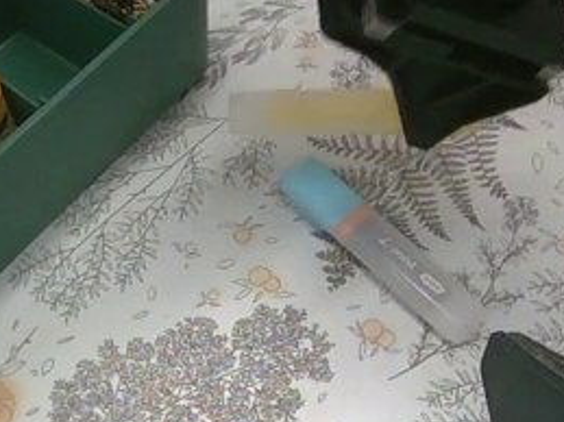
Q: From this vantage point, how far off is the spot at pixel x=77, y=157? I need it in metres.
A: 0.412 metres
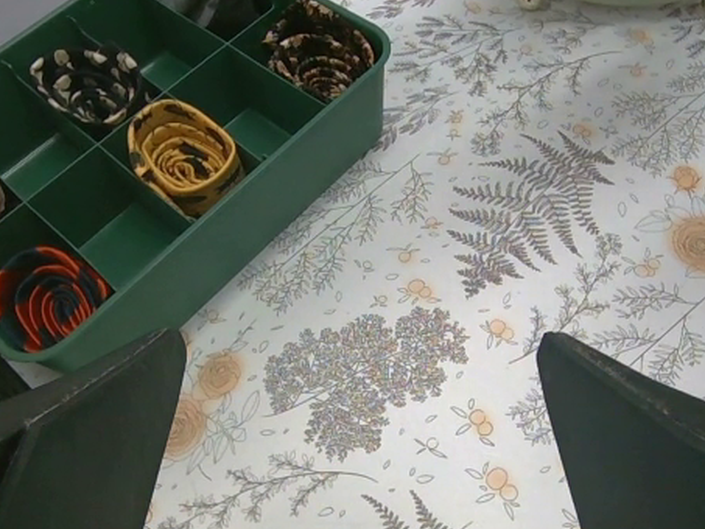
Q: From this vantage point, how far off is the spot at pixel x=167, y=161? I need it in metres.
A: 0.426 metres
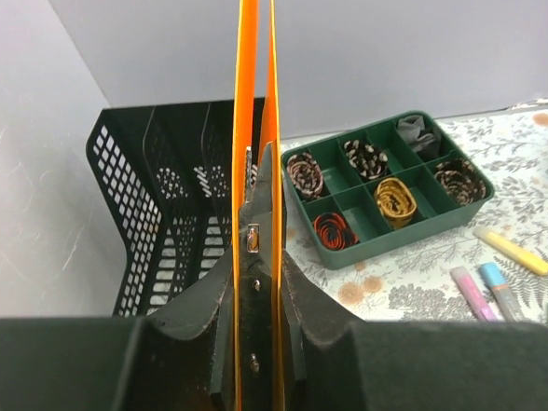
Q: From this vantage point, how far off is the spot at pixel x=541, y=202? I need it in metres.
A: 0.669 metres
